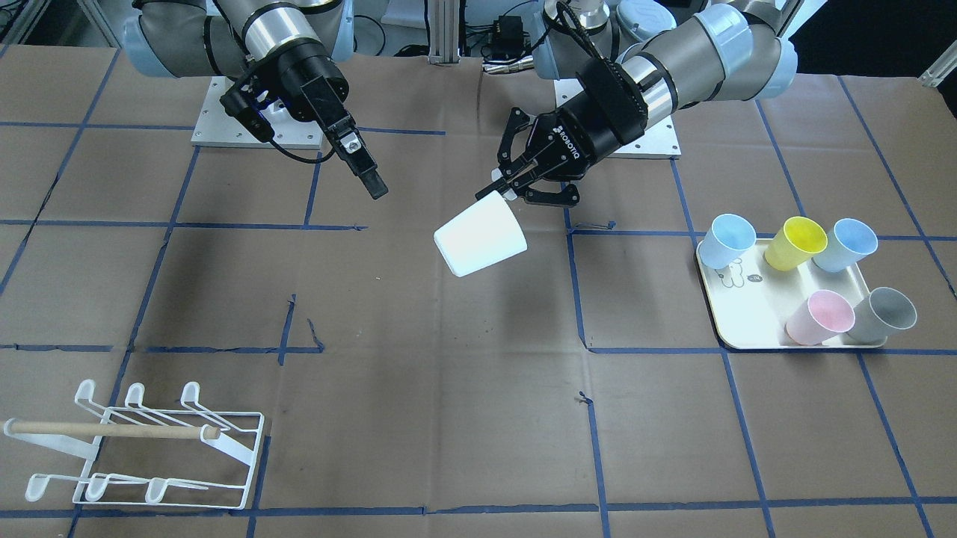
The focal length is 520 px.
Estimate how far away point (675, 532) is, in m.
0.74
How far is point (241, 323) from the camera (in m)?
0.86
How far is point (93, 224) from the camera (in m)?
0.94
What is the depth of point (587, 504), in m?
0.75
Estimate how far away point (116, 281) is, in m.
0.89
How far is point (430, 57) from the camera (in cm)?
118.6
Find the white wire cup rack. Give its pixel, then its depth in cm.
(220, 471), 74.5 cm
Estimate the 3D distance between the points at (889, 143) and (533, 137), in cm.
103.1
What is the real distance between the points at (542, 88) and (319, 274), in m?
0.63
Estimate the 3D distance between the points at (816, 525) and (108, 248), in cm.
122.0
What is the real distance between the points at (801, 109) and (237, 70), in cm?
116.0
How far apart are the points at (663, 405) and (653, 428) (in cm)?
4.3
